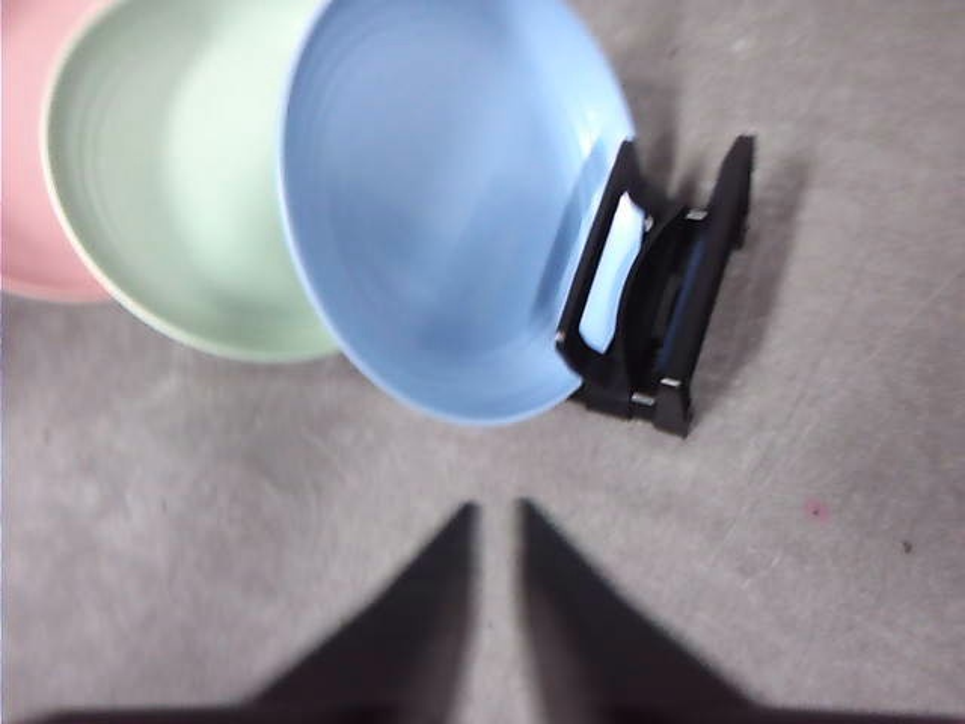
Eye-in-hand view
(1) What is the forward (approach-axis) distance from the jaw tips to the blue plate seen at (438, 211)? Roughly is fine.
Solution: 21 centimetres
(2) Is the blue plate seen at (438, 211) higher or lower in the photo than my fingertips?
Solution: higher
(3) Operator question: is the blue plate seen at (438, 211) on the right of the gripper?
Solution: no
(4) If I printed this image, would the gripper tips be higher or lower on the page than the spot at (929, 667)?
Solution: higher
